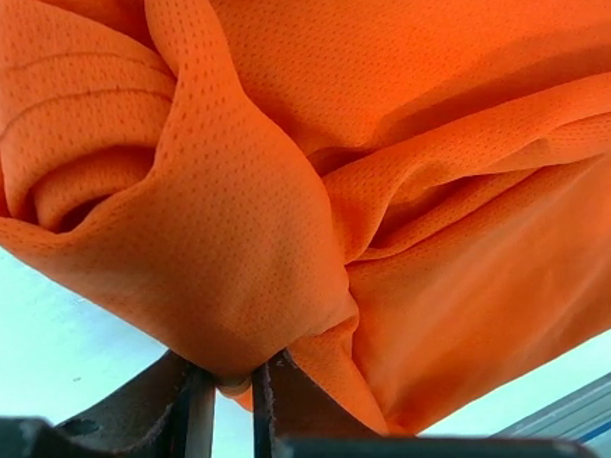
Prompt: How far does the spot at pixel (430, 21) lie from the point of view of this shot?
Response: ~119 millimeters

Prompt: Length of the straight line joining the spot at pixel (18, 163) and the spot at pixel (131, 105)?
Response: ~20 millimeters

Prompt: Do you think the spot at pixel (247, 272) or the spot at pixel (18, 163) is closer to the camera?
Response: the spot at pixel (18, 163)

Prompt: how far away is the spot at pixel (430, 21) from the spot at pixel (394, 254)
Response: ~61 millimeters

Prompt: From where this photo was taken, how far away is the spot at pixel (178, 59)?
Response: ~88 millimeters

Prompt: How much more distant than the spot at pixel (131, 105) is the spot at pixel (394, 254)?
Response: ~69 millimeters

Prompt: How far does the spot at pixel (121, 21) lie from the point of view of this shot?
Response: ~91 millimeters

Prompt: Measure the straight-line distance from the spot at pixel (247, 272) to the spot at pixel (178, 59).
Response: ~41 millimeters

